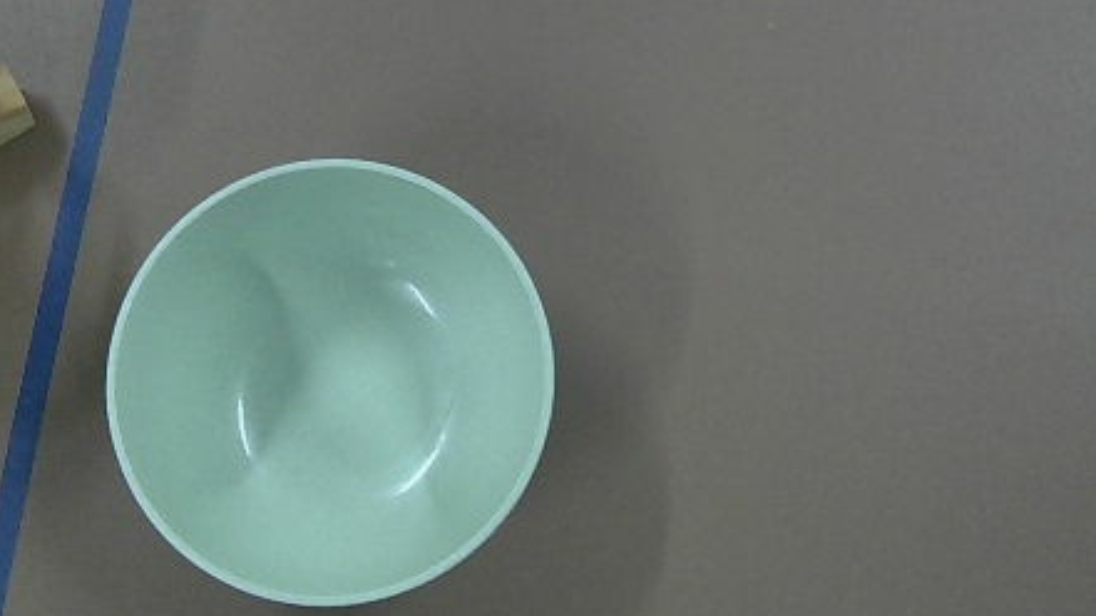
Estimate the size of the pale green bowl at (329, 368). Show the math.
True span ~ 13.3 cm
Edge pixels: (330, 160), (330, 604)
Span in the image = 604 - 160 = 444 px
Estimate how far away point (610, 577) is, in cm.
38.9
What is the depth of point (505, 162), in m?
0.41
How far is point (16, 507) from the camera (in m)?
0.40
